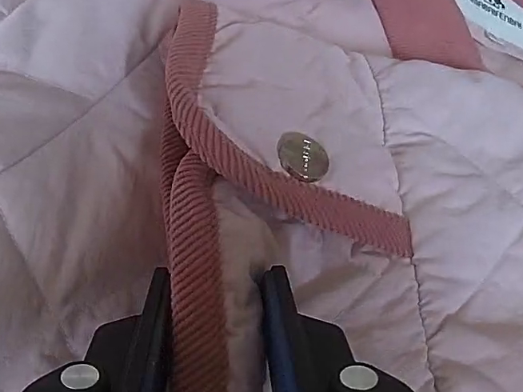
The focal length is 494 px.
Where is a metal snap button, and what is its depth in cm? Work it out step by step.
Pixel: (303, 156)
Opposite edges: (277, 143), (327, 171)
Apparent size = sqrt((327 - 277)**2 + (171 - 143)**2) = 57 px
Real size ~ 1.6 cm
Distance = focal length * real size / apparent size = 494 * 1.6 / 57 = 13.9 cm
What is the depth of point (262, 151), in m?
0.128
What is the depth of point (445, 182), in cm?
14.8
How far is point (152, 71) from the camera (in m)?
0.169
